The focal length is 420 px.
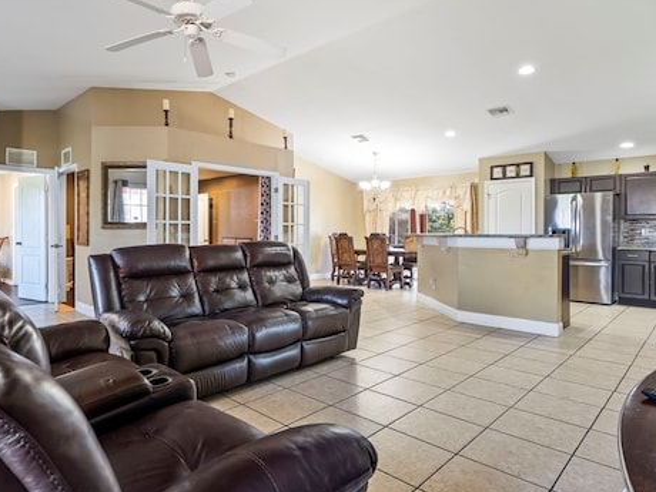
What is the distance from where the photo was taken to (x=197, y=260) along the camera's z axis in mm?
3408

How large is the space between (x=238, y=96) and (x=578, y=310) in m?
5.80

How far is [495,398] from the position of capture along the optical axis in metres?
3.05

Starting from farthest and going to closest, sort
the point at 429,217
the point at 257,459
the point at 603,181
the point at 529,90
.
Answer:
the point at 429,217, the point at 603,181, the point at 529,90, the point at 257,459

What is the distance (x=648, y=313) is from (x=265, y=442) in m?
7.05

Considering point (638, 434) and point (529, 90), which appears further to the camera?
point (529, 90)

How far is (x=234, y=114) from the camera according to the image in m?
6.42

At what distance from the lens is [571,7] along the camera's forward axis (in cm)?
394

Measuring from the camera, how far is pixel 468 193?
354 inches

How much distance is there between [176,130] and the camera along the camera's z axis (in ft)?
17.8

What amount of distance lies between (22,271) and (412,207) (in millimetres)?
7798

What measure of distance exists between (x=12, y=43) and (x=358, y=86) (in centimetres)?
393

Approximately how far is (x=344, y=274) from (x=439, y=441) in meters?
6.52

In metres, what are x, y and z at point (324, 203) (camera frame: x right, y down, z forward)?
(-0.12, -0.99, 9.69)

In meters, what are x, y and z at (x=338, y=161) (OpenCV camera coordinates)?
(0.19, -1.80, 9.04)

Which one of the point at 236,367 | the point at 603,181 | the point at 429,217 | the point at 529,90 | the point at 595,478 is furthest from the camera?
the point at 429,217

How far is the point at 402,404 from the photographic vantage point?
114 inches

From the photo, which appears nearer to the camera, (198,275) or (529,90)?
(198,275)

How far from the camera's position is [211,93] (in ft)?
19.9

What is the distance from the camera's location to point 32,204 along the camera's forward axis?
610 centimetres

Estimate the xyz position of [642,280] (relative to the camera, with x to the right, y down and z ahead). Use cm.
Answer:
(460, 49, 690)

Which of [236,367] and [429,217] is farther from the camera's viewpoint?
[429,217]

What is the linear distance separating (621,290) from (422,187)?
159 inches
